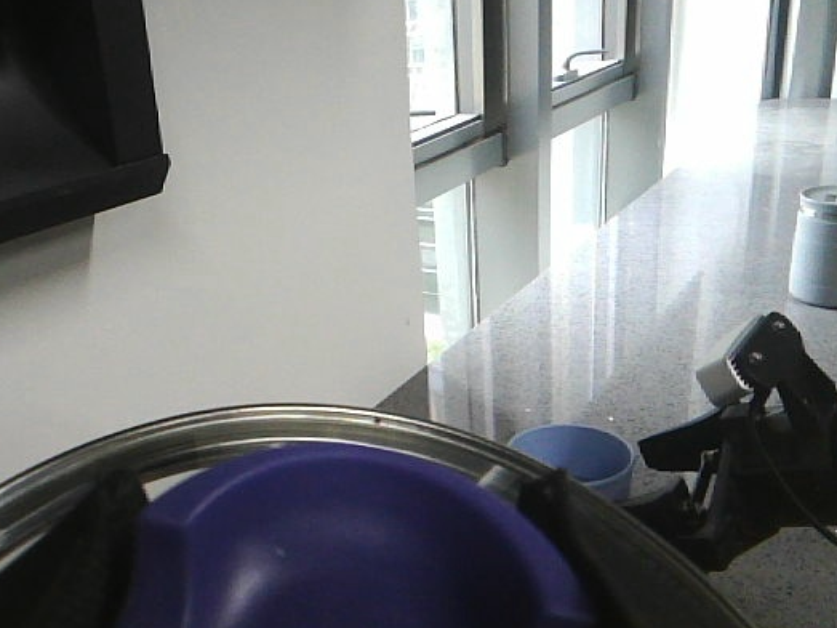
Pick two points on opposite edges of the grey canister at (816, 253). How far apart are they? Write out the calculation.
Real size: about 15.1 cm
Edge pixels: (816, 186), (816, 306)
Apparent size = 306 - 186 = 120 px
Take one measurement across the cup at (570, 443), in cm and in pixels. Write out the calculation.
Real size: about 7.8 cm
Edge pixels: (538, 426), (631, 477)
Apparent size = sqrt((631 - 538)^2 + (477 - 426)^2) = 106 px
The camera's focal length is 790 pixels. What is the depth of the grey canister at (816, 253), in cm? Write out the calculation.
Distance from the camera = focal length * real size / apparent size = 790 * 15.1 / 120 = 99.4 cm
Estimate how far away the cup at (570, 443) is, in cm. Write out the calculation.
Distance from the camera = focal length * real size / apparent size = 790 * 7.8 / 106 = 58.1 cm
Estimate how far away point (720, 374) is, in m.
0.429
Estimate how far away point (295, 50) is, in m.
0.642
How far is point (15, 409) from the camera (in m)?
0.483
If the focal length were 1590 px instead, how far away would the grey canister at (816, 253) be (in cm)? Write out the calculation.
Distance from the camera = focal length * real size / apparent size = 1590 * 15.1 / 120 = 200.1 cm
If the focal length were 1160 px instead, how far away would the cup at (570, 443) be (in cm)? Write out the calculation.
Distance from the camera = focal length * real size / apparent size = 1160 * 7.8 / 106 = 85.4 cm
